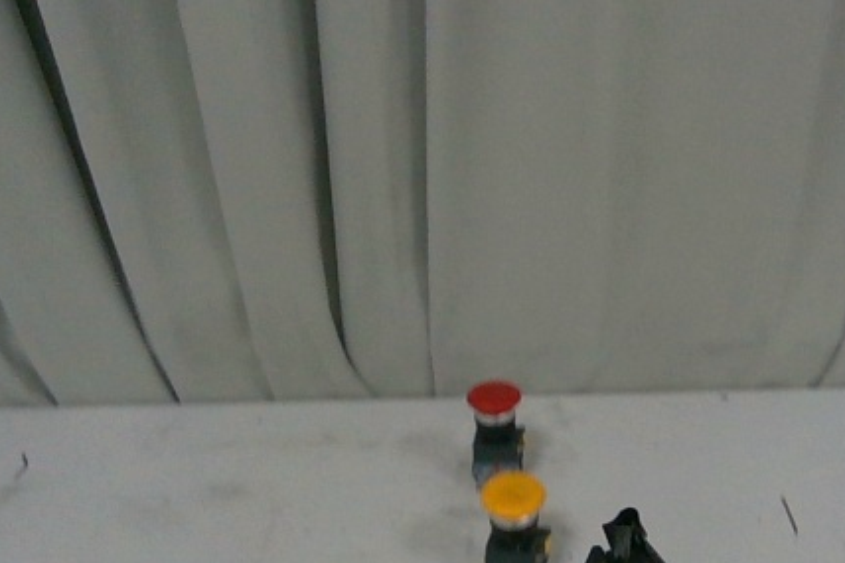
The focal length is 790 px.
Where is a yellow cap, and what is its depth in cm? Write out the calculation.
Position in the image: (512, 494)
Opposite edges: (492, 518), (534, 476)
Size in pixels = √((534 − 492)² + (518 − 476)²) = 59 px
Actual size ≈ 3.7 cm
Distance = focal length × actual size / size in pixels = 790 × 3.7 / 59 = 49.5 cm
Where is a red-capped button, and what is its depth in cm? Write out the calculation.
Position in the image: (494, 400)
Opposite edges: (466, 399), (520, 399)
Size in pixels = 520 − 466 = 54 px
Actual size ≈ 3.7 cm
Distance = focal length × actual size / size in pixels = 790 × 3.7 / 54 = 54.1 cm
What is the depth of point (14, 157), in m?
0.557
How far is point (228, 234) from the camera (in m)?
0.579
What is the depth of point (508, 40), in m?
0.502
